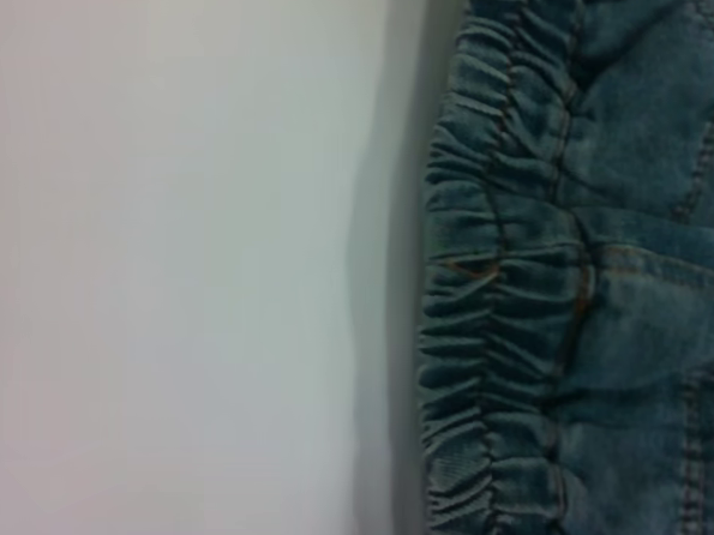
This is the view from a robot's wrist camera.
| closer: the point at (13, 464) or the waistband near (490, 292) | the point at (13, 464) |
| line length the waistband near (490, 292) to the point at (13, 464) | 130 millimetres |
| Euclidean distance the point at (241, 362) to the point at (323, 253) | 38 millimetres |
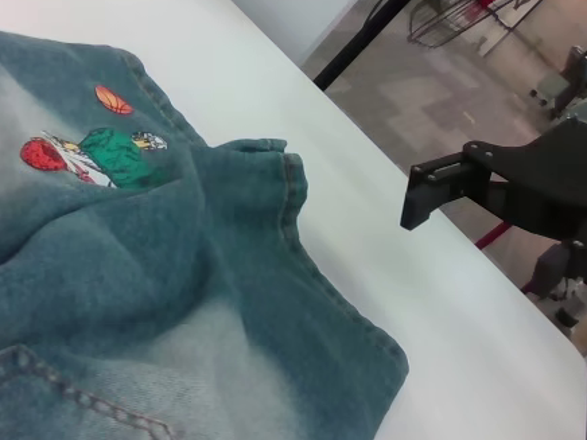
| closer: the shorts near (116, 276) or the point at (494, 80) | the shorts near (116, 276) |
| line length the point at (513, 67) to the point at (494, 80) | 146 millimetres |
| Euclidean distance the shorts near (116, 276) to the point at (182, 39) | 398 millimetres |
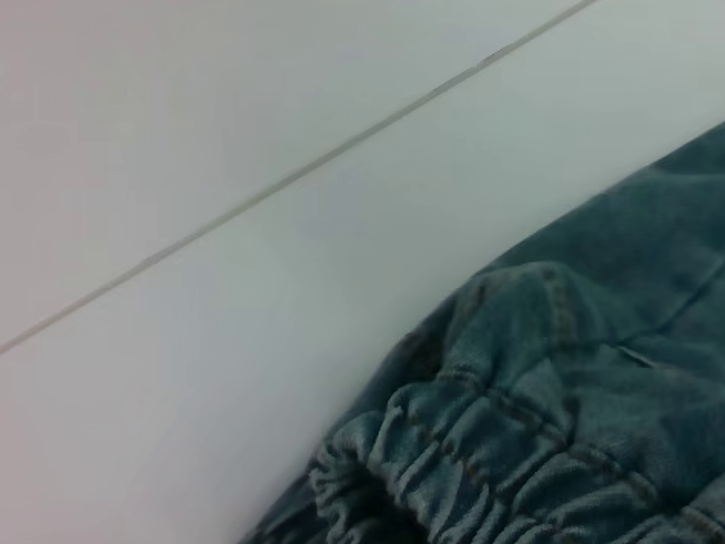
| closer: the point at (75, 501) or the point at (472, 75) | the point at (75, 501) |
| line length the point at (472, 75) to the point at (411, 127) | 44 millimetres |
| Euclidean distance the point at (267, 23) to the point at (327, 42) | 34 millimetres |
